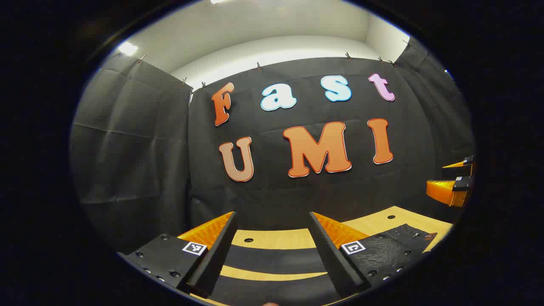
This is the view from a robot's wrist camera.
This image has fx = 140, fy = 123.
[request] Give me the depth of the spot at (x=192, y=158). Use cm. Roughly is fine.
[reply] 111
[request] I need to know which of the spot at (x=199, y=120) and the spot at (x=252, y=130) is farther from the camera.
[reply] spot at (x=199, y=120)
[request] Measure the spot at (x=252, y=130) to the spot at (x=339, y=89), straight line. Use cm. Roughly is fine.
[reply] 73
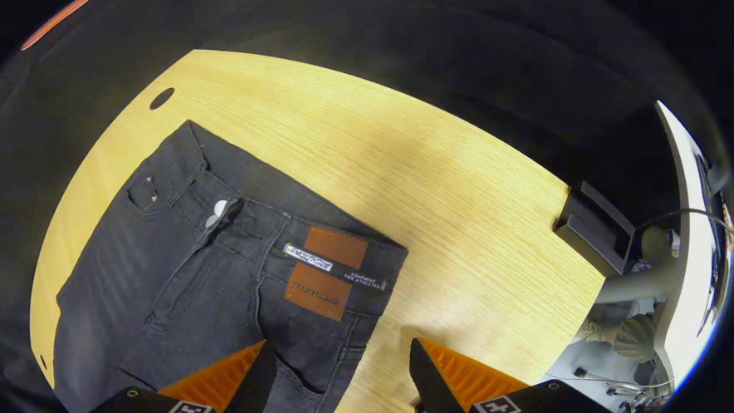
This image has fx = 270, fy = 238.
[request] Give me the depth of the spot at (x=485, y=306). Use cm. Roughly is fine.
[reply] 17
[request] I need to know which of the spot at (x=361, y=394) and the spot at (x=305, y=158) is farther from the camera.
[reply] spot at (x=305, y=158)
[request] Measure the spot at (x=287, y=263) to the spot at (x=301, y=368), straight line. Use cm. Roughly is fine.
[reply] 8
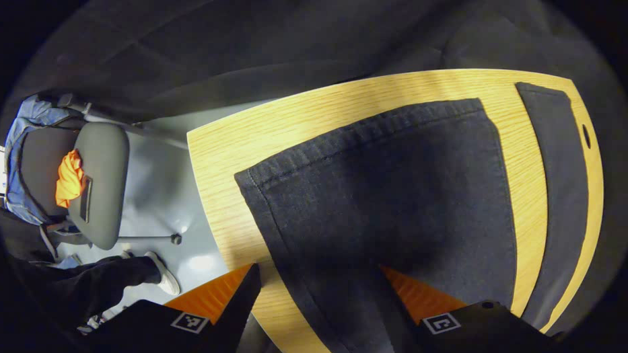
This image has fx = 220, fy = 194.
[request] Give me the depth of the spot at (x=456, y=122). Use cm. Roughly is fine.
[reply] 15
[request] I need to know which of the spot at (x=338, y=165) and the spot at (x=416, y=316) is farther from the camera.
[reply] spot at (x=338, y=165)
[request] Measure the spot at (x=322, y=75) to the spot at (x=338, y=179), straight line. Use cm. Roughly is fine.
[reply] 73
